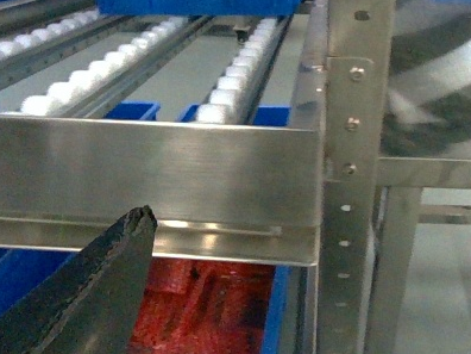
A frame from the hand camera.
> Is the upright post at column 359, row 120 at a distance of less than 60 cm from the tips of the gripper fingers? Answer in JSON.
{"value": true}
